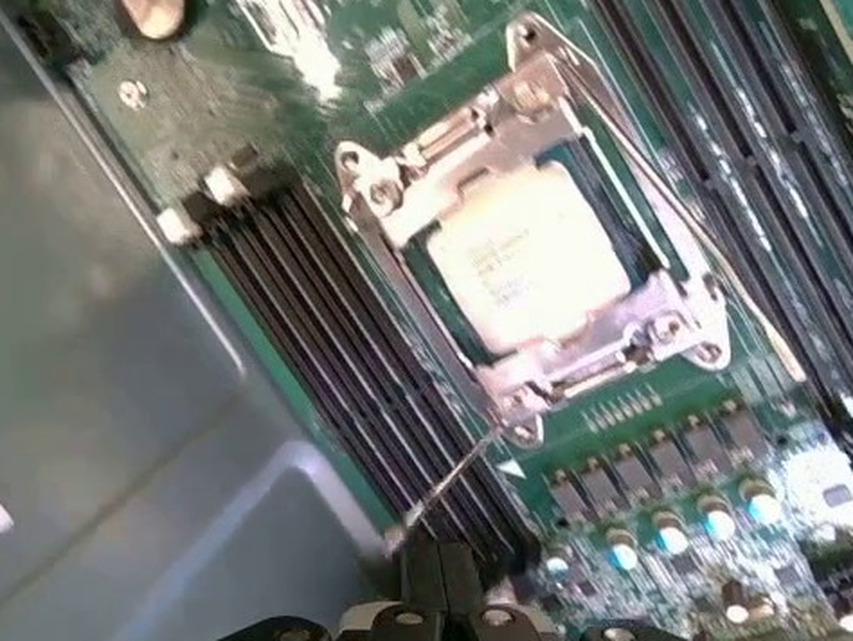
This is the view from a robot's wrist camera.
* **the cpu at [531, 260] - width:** 4cm.
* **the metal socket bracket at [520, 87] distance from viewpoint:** 17cm.
